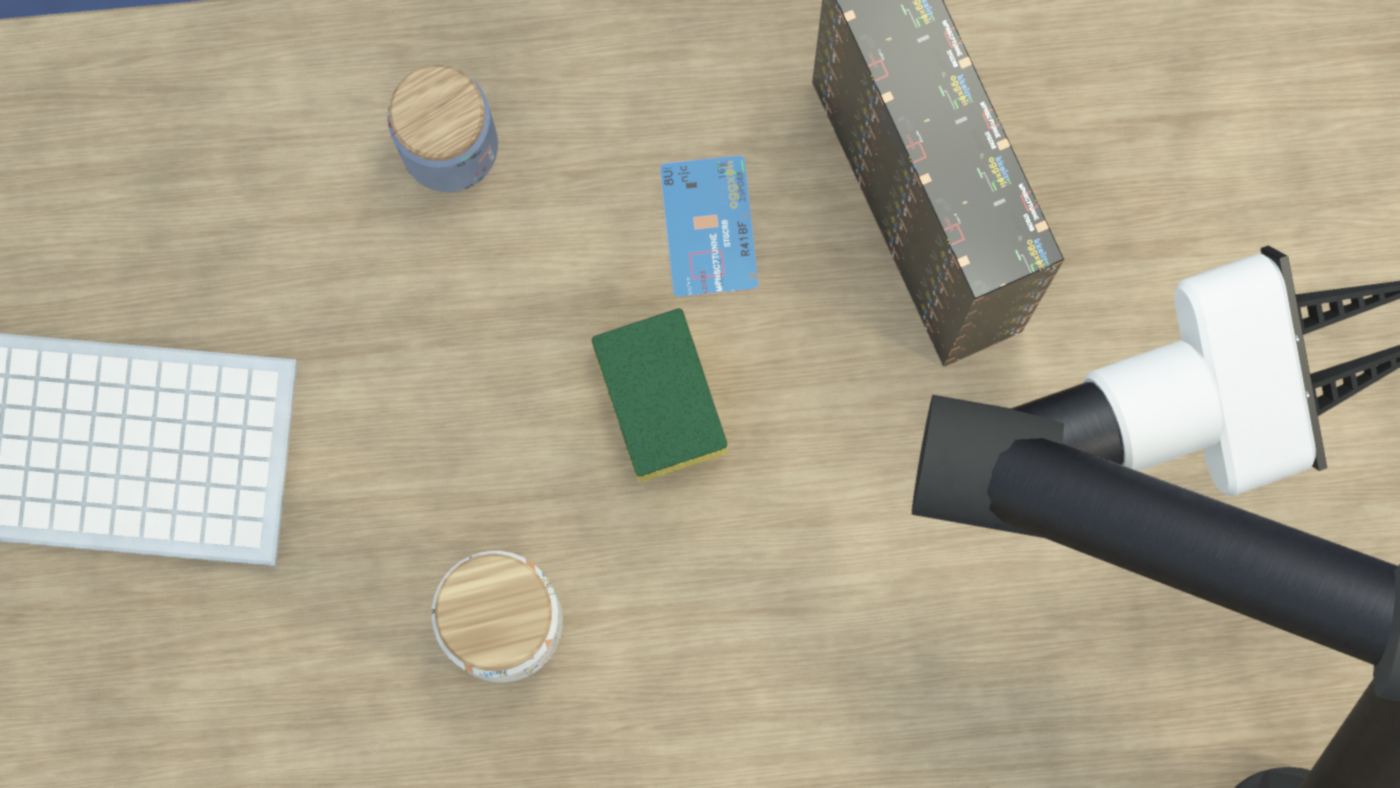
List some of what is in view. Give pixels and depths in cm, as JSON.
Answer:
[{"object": "sponge", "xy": [660, 394], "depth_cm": 228.6}, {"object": "jar", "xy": [443, 128], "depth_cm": 223.3}]

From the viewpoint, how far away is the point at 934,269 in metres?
2.157

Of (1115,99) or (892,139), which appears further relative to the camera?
(1115,99)

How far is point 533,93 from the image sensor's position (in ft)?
7.710

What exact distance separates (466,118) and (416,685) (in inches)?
14.09

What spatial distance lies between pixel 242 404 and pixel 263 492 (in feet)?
0.187

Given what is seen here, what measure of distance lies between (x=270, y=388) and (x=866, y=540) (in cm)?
38.6

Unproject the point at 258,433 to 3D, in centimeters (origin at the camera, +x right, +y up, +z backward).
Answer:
(-27.6, -2.5, -230.7)

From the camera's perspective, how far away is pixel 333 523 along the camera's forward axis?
7.600 feet

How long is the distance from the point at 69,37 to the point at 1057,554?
70.9 cm

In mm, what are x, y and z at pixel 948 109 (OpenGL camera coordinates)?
(139, 159, -2055)

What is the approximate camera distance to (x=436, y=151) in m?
2.231

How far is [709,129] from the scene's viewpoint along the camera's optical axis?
234.7 centimetres

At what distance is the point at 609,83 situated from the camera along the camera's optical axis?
2.351 meters

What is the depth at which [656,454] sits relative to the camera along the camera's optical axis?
7.486 feet

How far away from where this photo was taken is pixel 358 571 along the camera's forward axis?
2.313 m

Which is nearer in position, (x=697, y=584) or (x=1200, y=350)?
(x=1200, y=350)

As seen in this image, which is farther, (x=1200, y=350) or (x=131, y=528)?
(x=131, y=528)
